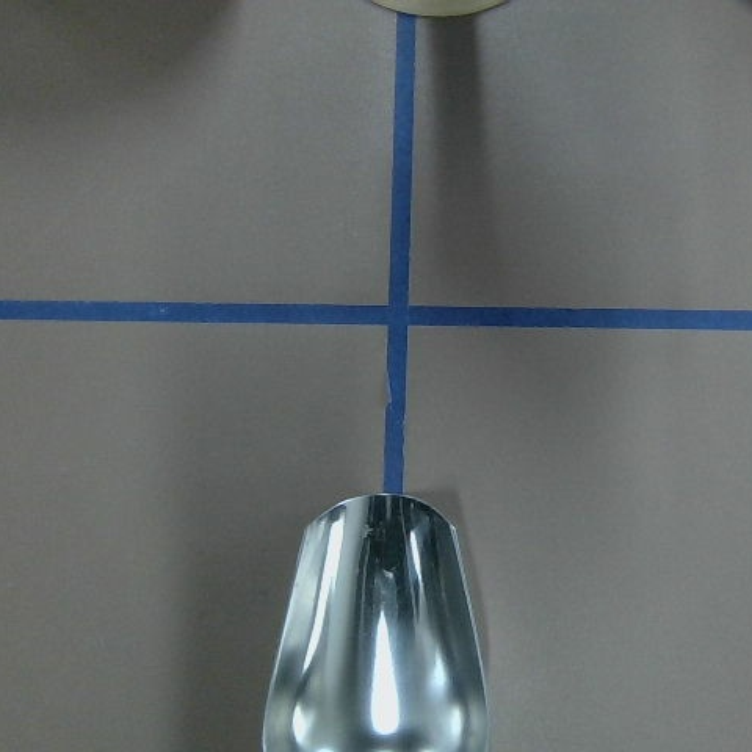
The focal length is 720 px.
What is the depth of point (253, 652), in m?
0.354
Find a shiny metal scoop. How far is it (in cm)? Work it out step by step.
Pixel: (379, 665)
Opposite edges: (285, 623), (473, 623)
Apparent size = 473 - 285 = 188 px
Real size ≈ 8.7 cm
Depth = focal length · real size / apparent size = 720 · 8.7 / 188 = 33.3 cm
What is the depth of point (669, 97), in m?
0.375
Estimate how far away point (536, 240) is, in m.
0.369
